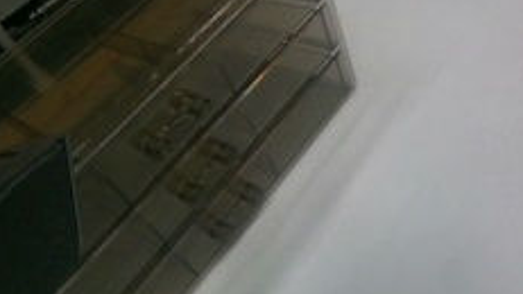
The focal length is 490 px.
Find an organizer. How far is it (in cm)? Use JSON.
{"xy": [184, 73], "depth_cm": 21.5}
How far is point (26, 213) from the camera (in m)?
0.071
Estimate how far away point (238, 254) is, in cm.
26.4
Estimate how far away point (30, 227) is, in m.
0.072
